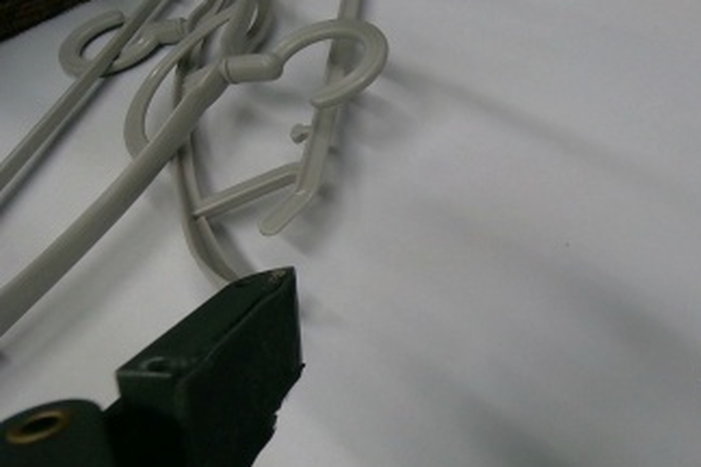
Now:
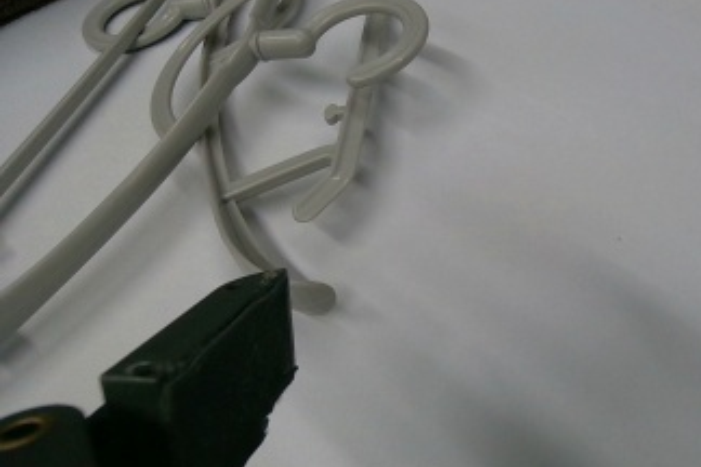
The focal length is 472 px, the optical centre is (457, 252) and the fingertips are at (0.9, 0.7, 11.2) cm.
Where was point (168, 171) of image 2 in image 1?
[141, 189]
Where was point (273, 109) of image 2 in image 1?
[243, 128]
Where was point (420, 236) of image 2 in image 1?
[382, 247]
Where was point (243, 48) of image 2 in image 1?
[213, 72]
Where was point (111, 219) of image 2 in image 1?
[84, 236]
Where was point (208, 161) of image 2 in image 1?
[180, 179]
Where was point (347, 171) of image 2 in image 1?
[311, 187]
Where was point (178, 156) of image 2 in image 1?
[151, 175]
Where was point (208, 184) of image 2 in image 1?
[179, 202]
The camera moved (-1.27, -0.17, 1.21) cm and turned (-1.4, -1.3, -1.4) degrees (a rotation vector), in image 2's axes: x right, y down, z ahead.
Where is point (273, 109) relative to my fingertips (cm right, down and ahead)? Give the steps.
Match in image 1: (243, 128)
Lens distortion: small, but the shift is too small to rely on once the turn is undone
Estimated depth ~ 23.5 cm
Right of the camera = (x - centre x) * depth / focal length = (273 - 457) * 23.5 / 472 = -9.2 cm
Down from the camera = (y - centre y) * depth / focal length = (109 - 252) * 23.5 / 472 = -7.1 cm
Offset = (right, down, depth) - fingertips = (-9.2, -7.1, 23.5) - (0.9, 0.7, 11.2) = (-10.1, -7.8, 12.3) cm
Between the fingers? no
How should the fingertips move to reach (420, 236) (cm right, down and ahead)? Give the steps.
Match in image 1: (382, 247)
Lens distortion: small
Corrected for the turn = (382, 247) rotated by (1.4, 1.3, 1.4) degrees = (393, 234)
Disparity in x = 393 - 420 = -27 px
Pixels from centre = 393 - 457 = -64 px
Depth = (focal length * move right - pixels from centre * move ahead) / disparity = (472 * (-1.27) - (-64) * 1.21) / (-27) = (-599.44 - (-77.44)) / (-27) = -522 / (-27) = 19.3 cm
Right of the camera = (x - centre x) * depth / focal length = (420 - 457) * 19.3 / 472 = -1.5 cm
Down from the camera = (y - centre y) * depth / focal length = (236 - 252) * 19.3 / 472 = -0.7 cm
Offset = (right, down, depth) - fingertips = (-1.5, -0.7, 19.3) - (0.9, 0.7, 11.2) = (-2.4, -1.4, 8.1) cm
Between the fingers? no
